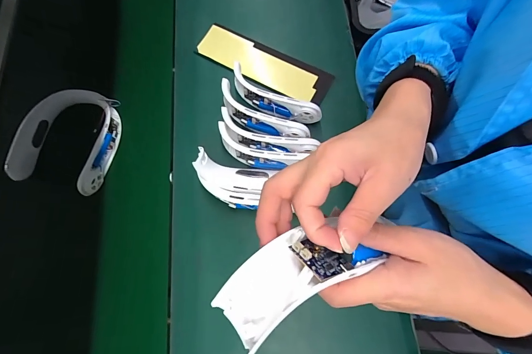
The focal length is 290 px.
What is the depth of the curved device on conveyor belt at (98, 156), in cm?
58.1
